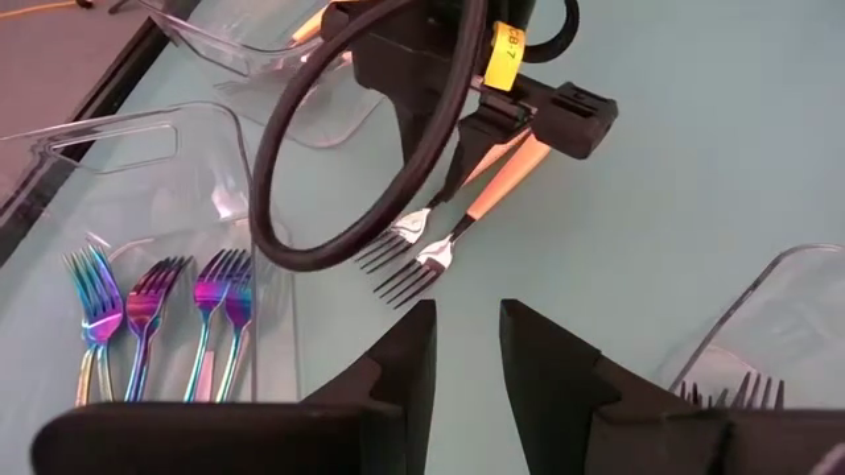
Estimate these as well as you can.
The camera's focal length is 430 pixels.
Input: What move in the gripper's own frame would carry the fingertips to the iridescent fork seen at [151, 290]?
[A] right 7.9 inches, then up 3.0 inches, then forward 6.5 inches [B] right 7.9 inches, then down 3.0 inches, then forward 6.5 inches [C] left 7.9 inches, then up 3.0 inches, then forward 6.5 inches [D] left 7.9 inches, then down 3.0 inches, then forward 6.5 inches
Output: [D] left 7.9 inches, then down 3.0 inches, then forward 6.5 inches
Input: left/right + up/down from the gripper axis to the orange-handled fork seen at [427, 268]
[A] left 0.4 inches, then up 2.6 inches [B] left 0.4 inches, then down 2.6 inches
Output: [B] left 0.4 inches, then down 2.6 inches
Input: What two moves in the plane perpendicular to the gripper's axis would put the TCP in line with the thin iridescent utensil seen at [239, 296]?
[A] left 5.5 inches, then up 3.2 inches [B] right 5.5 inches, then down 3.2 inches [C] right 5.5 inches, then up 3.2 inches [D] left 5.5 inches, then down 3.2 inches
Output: [D] left 5.5 inches, then down 3.2 inches
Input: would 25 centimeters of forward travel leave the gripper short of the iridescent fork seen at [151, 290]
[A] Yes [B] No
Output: [B] No
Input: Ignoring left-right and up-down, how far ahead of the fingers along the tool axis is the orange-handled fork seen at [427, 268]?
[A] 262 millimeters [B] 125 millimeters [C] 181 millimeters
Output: [C] 181 millimeters
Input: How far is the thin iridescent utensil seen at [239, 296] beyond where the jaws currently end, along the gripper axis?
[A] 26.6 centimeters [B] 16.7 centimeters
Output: [B] 16.7 centimeters
